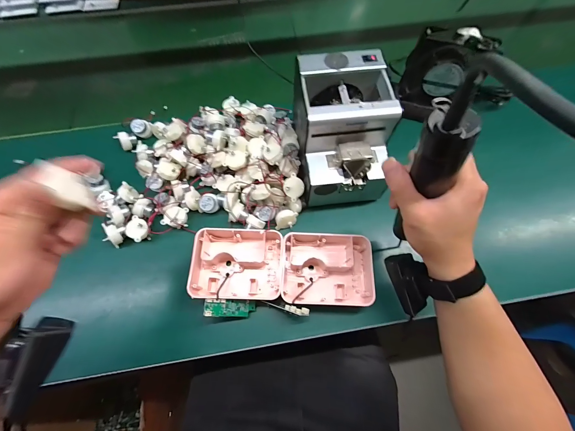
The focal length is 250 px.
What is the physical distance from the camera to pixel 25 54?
626mm

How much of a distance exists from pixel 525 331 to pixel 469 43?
91.8 cm

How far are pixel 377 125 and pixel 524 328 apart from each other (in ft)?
3.08

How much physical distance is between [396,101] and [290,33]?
45.2cm

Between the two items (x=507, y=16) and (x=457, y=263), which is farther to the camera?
(x=507, y=16)

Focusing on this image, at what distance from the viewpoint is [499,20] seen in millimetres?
897

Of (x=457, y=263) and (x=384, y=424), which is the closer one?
(x=457, y=263)

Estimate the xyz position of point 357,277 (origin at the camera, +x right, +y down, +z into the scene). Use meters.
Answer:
(0.108, 0.095, 0.385)

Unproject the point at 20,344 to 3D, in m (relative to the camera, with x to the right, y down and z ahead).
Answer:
(-0.213, 0.103, 0.202)

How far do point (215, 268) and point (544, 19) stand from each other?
49.04 inches

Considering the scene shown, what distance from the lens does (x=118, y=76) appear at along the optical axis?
549 mm

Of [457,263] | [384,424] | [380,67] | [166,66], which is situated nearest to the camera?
[457,263]

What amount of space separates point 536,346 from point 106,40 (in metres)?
1.50

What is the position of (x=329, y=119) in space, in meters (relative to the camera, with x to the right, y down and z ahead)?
(0.054, -0.123, 0.324)

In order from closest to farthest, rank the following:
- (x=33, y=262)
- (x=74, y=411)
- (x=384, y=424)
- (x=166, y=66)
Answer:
(x=33, y=262) → (x=384, y=424) → (x=166, y=66) → (x=74, y=411)

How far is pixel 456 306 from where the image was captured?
0.27 m

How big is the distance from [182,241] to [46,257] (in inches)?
7.90

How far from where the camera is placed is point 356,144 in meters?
0.36

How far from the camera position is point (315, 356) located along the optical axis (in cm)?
46.9

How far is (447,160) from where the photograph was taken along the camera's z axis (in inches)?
8.02

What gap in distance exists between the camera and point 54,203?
19.8 centimetres

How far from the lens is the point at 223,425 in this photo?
15.75 inches

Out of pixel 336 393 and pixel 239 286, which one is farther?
pixel 336 393
